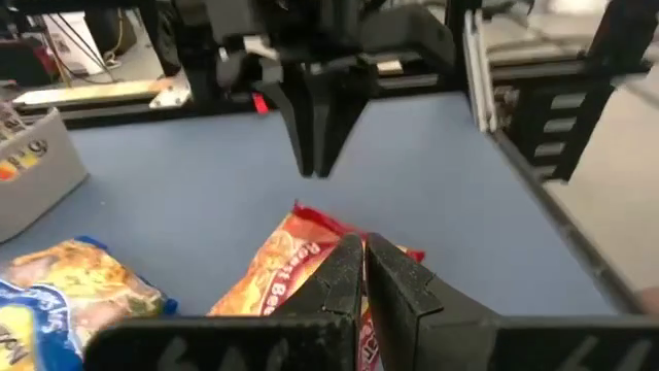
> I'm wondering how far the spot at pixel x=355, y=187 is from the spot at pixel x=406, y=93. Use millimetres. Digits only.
216
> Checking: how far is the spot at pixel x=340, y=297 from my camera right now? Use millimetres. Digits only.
65
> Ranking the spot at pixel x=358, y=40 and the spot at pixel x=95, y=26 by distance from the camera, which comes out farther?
spot at pixel x=95, y=26
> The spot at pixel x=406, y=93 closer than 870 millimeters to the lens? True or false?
true
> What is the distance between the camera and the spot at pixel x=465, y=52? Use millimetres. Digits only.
423
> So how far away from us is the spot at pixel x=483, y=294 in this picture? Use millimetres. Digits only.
235
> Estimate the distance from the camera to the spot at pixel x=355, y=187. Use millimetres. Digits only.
339
